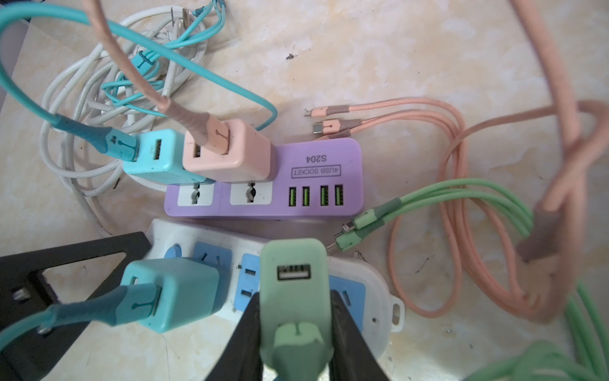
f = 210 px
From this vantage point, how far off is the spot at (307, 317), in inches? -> 2.9 in.
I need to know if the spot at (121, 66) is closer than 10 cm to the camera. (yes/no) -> Yes.
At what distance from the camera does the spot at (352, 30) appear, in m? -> 0.195 m.
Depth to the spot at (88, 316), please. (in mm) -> 90 mm.
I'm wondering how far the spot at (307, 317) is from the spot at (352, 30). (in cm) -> 21.7 cm.
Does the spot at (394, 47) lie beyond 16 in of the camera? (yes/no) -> No.
